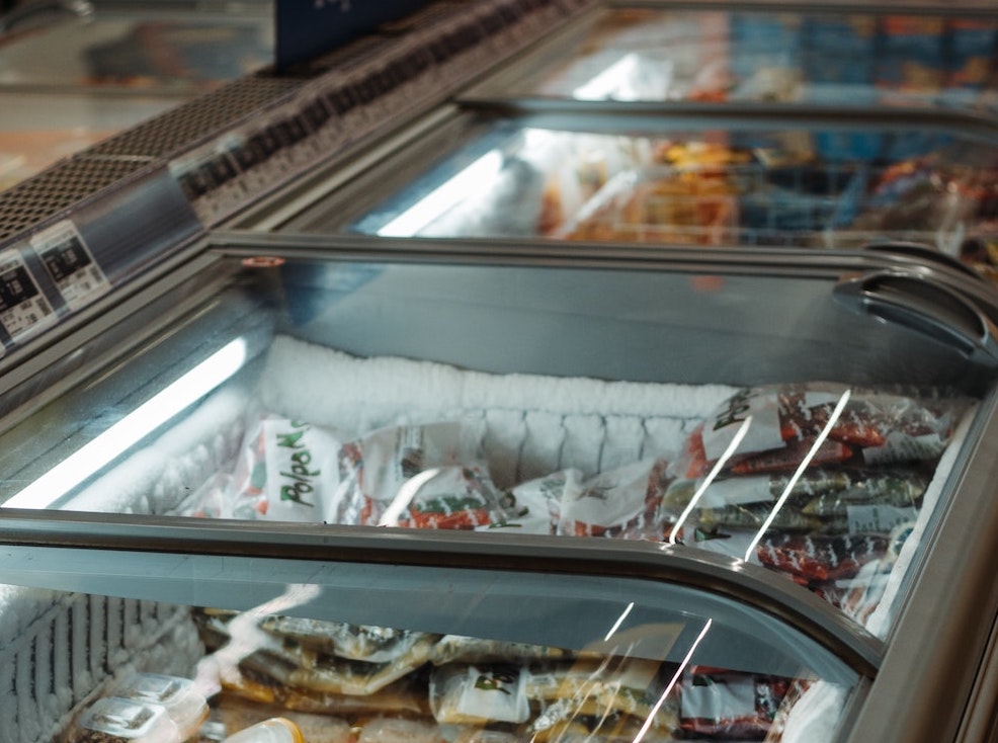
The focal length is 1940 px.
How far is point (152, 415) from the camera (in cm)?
173.5
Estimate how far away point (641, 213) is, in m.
2.58
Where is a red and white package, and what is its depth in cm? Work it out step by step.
Location: (819, 429)
Edges: (687, 439), (957, 419)
Span in the image = √((957 − 687)² + (439 − 419)²) = 271 px
True span ≈ 24.6 cm
Depth = focal length × true span / span in the image = 1940 × 24.6 / 271 = 176.1 cm
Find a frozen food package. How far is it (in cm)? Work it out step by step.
Location: (816, 486)
Edges: (661, 501), (946, 471)
Span in the image = √((946 − 661)² + (501 − 471)²) = 287 px
True span ≈ 25.0 cm
Depth = focal length × true span / span in the image = 1940 × 25.0 / 287 = 169.0 cm
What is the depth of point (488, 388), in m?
1.94
